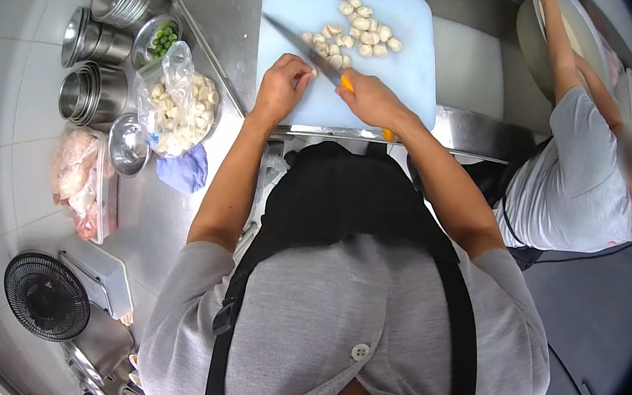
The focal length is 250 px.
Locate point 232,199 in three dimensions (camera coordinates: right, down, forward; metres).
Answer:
(-0.136, 0.004, 0.389)

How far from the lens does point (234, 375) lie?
11.9 cm

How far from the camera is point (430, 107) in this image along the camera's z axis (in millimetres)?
472

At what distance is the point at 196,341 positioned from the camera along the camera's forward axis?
15.7 cm

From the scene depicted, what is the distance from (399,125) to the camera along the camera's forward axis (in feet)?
1.12

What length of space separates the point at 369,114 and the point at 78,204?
775 millimetres

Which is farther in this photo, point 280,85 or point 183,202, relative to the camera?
point 183,202

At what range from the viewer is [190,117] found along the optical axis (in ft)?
1.52

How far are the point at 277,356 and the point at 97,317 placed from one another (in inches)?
41.12

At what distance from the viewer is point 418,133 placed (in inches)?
13.27

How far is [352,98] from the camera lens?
1.270 ft

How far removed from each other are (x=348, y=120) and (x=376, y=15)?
9.96 inches

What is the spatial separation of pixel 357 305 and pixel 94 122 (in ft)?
2.77

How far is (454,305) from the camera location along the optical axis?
16.5 cm

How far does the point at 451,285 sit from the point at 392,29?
0.50m

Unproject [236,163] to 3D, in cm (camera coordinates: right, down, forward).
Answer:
(-13.2, -5.6, 39.5)

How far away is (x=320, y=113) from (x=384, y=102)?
176mm

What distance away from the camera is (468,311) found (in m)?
0.16

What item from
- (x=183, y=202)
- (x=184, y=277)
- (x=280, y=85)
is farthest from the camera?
(x=183, y=202)

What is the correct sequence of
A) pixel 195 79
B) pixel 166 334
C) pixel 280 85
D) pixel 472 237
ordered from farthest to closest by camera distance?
pixel 195 79
pixel 280 85
pixel 472 237
pixel 166 334

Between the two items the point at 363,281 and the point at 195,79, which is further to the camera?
the point at 195,79

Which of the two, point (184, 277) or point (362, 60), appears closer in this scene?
point (184, 277)

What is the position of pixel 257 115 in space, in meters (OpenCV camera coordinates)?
(-0.101, -0.143, 0.409)
